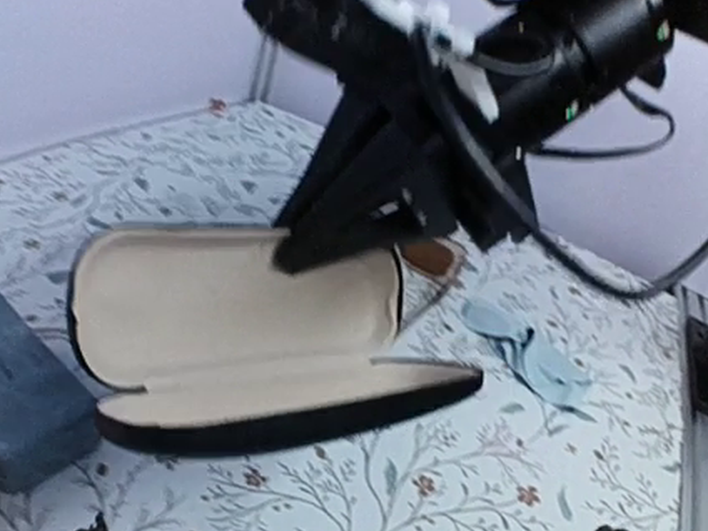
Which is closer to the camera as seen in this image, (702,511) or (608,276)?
(702,511)

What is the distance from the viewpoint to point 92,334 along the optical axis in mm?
183

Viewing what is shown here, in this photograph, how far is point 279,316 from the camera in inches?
9.98

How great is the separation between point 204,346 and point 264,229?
5.4 cm

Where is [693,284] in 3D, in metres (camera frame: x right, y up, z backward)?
(0.493, -0.025, -0.727)

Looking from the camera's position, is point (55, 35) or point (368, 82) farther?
point (55, 35)

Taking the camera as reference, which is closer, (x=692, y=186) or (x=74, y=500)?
(x=74, y=500)

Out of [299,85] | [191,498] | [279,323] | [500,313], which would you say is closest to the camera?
[279,323]

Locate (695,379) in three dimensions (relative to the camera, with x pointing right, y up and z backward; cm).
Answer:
(34.9, -11.4, -50.2)

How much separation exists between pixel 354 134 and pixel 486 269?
0.402 metres

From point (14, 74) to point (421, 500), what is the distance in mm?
577

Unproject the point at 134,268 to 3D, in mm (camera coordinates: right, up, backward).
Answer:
(-80, -1, -197)

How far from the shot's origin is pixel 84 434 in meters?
0.269

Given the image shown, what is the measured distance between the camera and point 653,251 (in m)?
0.733

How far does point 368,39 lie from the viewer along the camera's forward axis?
6.29 inches

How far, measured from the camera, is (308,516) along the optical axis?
0.290m

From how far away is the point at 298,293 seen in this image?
0.859ft

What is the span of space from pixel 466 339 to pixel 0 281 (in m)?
0.381

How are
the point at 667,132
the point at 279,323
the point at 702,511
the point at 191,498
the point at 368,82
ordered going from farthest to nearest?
the point at 667,132 > the point at 702,511 > the point at 191,498 > the point at 279,323 > the point at 368,82

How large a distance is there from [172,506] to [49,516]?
0.218 ft

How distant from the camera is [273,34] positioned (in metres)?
0.154

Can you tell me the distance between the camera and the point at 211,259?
22.4cm

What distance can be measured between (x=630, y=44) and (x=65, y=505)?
0.344 metres
